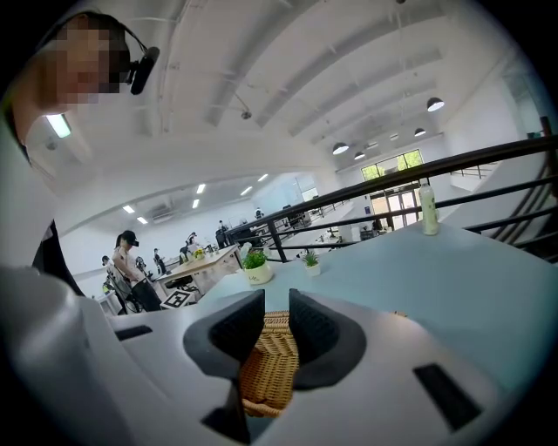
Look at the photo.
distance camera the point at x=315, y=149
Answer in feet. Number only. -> 17.0
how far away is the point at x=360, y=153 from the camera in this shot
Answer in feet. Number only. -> 15.4
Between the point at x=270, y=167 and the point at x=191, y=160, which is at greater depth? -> point at x=270, y=167
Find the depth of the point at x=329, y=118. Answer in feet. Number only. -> 11.1
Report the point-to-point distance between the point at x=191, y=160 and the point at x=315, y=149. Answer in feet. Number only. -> 16.2
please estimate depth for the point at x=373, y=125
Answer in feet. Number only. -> 11.6
